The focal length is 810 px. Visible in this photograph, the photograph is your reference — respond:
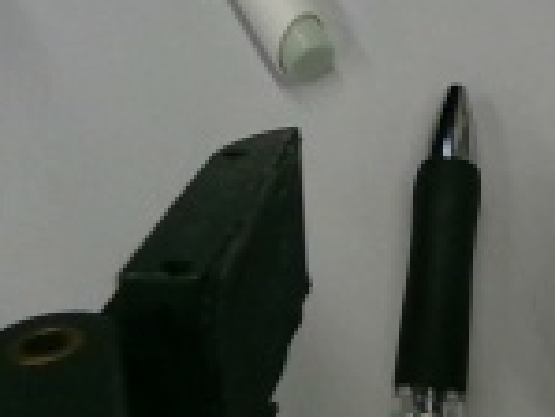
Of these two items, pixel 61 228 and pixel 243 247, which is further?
pixel 61 228

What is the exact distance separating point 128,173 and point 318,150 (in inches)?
1.44

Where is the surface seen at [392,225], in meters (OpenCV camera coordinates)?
(0.021, 0.003, 0.146)

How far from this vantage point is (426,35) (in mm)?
157

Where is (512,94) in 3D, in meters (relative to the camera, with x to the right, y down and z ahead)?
(0.044, -0.021, 0.148)

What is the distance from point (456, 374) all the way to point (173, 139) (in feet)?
0.235

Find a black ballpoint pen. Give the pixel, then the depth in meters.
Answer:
(433, 284), 0.130 meters

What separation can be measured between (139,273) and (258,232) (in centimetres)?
1.4

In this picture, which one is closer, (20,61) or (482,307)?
(482,307)

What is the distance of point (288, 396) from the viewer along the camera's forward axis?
0.141 meters

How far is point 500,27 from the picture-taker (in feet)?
0.501

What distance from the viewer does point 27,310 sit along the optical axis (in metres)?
0.158

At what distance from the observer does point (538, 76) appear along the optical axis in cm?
14.7

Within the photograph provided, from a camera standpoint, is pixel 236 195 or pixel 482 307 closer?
pixel 236 195

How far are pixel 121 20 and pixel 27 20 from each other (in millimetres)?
20

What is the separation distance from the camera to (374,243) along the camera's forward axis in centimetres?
14.5

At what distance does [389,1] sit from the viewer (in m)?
0.161

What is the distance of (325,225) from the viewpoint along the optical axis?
149 millimetres
